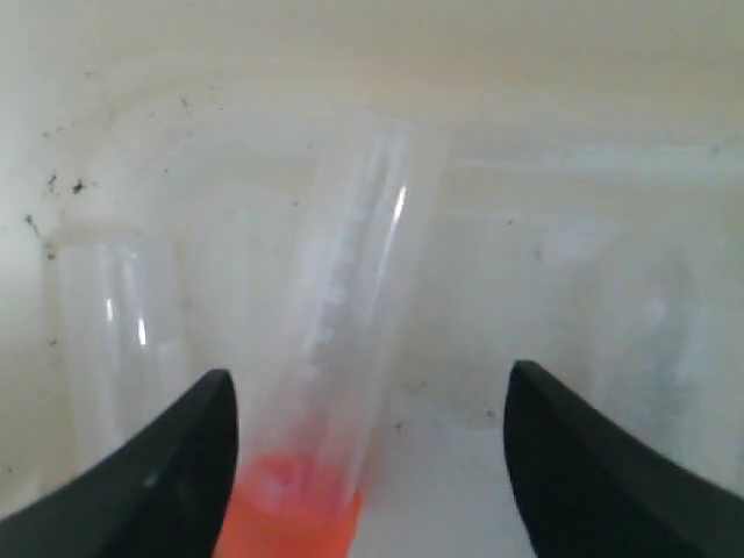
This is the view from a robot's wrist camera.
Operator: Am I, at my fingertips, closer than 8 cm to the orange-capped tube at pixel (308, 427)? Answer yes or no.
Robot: yes
